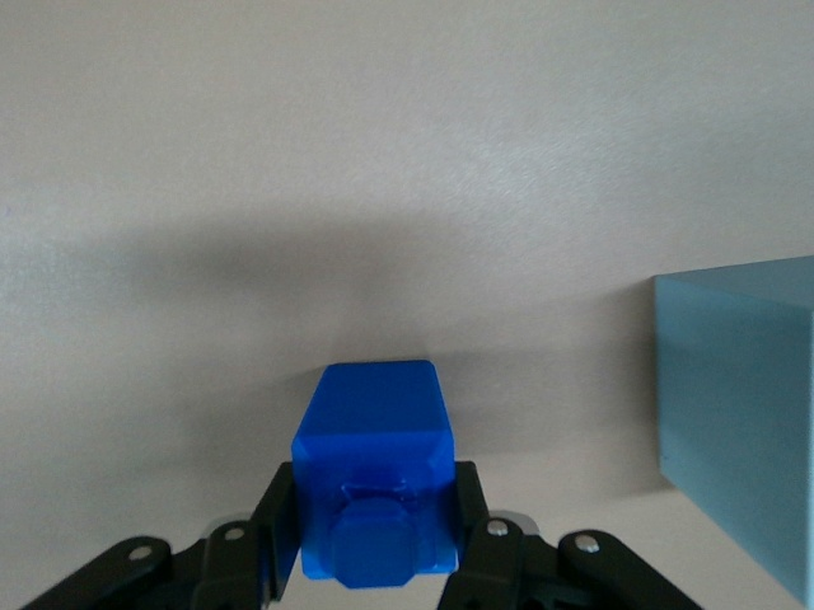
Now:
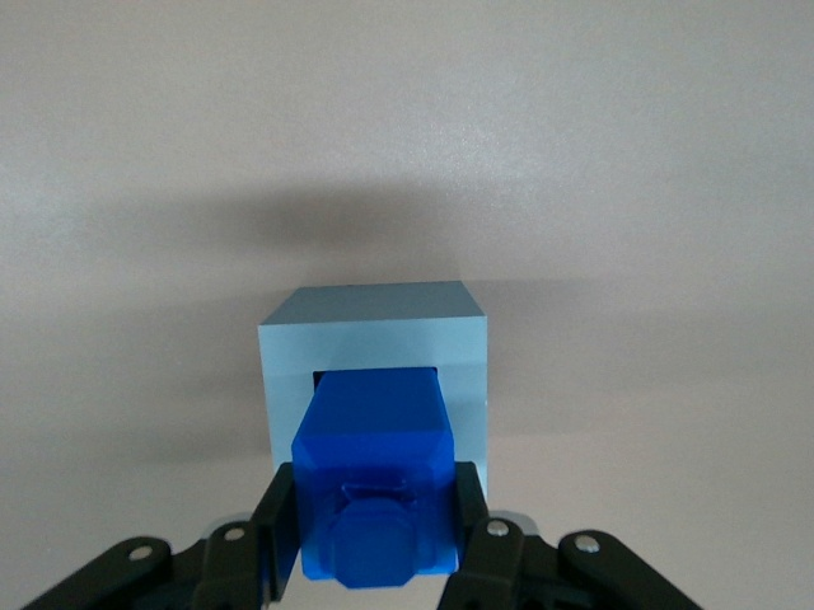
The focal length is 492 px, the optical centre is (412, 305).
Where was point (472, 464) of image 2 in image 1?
on the gripper
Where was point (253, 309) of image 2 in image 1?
[597, 309]
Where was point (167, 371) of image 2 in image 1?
[482, 404]
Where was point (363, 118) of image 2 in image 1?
[746, 44]
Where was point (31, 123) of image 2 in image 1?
[315, 88]
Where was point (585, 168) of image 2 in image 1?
out of view
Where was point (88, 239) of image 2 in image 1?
[384, 236]
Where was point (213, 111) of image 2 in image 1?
[553, 50]
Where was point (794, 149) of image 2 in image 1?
out of view
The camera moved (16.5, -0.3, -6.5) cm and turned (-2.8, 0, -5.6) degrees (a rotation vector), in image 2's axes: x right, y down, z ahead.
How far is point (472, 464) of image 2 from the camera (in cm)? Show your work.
Match in image 1: it moves with the camera, so can't triangulate
Depth by eye ~ 14.1 cm
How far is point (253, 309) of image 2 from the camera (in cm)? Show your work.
Match in image 1: (597, 309)
Lens distortion: small
With the camera's turn undone = (597, 309) rotated by (2.8, 0, 5.6) degrees = (597, 303)
Disparity in x = 597 - 253 = 344 px
Pixels from centre = 597 - 412 = 185 px
Depth = (focal length * move right - pixels from centre * move ahead) / disparity = (492 * 16.5 - 185 * (-6.5)) / 344 = (8118 - (-1202.5)) / 344 = 9320.5 / 344 = 27.1 cm
